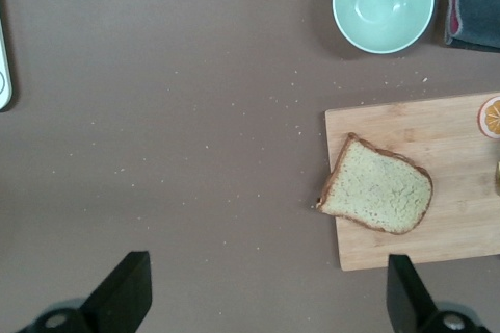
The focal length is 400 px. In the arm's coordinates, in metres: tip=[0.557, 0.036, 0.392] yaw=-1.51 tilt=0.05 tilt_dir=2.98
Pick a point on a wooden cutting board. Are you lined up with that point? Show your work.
Wooden cutting board: pixel (437, 131)
Spot straight below the gripper: (292, 111)
Gap right in the picture ≈ 0.196 m
Gap up in the picture ≈ -0.028 m
Picture right, in the arm's axes = (cos(yaw), sin(yaw)) = (cos(-1.51), sin(-1.51)) = (0.061, -0.998)
Picture up, in the arm's axes = (-sin(yaw), cos(yaw)) = (0.998, 0.061)
Move = gap right · picture right + gap up · picture up = 0.196 · (0.061, -0.998) + (-0.028) · (0.998, 0.061) = (-0.016, -0.197) m
New position = tip + move = (0.557, 0.036) + (-0.016, -0.197) = (0.541, -0.161) m
Distance to move = √((-0.016)² + (-0.197)²) = 0.198 m
Lined up (within 0.02 m)? 0.198 ≥ 0.02, so no
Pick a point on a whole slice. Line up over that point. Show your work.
Whole slice: pixel (376, 188)
Spot straight below the gripper: (292, 111)
Gap right in the picture ≈ 0.112 m
Gap up in the picture ≈ -0.102 m
Picture right, in the arm's axes = (cos(yaw), sin(yaw)) = (cos(-1.51), sin(-1.51)) = (0.061, -0.998)
Picture up, in the arm's axes = (-sin(yaw), cos(yaw)) = (0.998, 0.061)
Move = gap right · picture right + gap up · picture up = 0.112 · (0.061, -0.998) + (-0.102) · (0.998, 0.061) = (-0.095, -0.118) m
New position = tip + move = (0.557, 0.036) + (-0.095, -0.118) = (0.462, -0.082) m
Distance to move = √((-0.095)² + (-0.118)²) = 0.151 m
Already lined up (within 0.02 m)? 0.151 ≥ 0.02, so no
